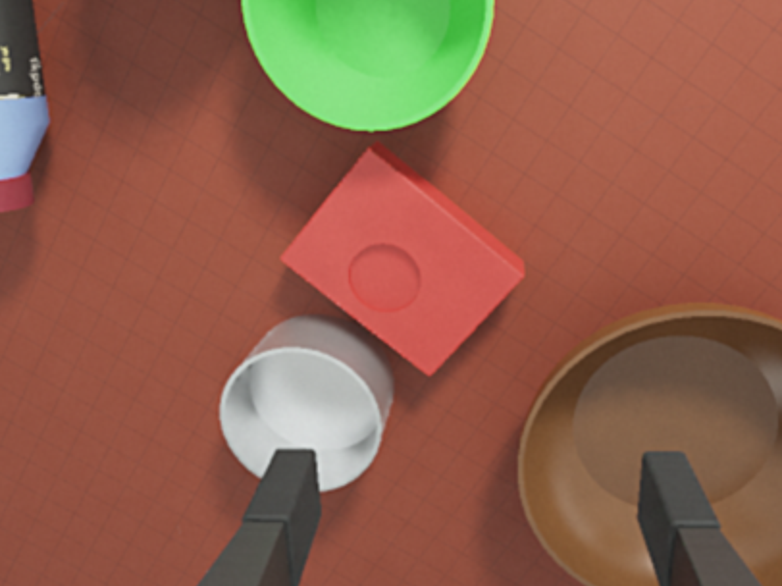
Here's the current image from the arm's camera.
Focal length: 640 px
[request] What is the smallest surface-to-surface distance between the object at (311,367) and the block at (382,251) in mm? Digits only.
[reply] 12
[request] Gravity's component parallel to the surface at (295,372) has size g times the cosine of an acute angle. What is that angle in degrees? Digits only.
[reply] 90
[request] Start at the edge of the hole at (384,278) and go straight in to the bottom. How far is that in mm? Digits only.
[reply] 4
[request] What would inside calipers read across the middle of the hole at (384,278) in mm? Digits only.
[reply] 31
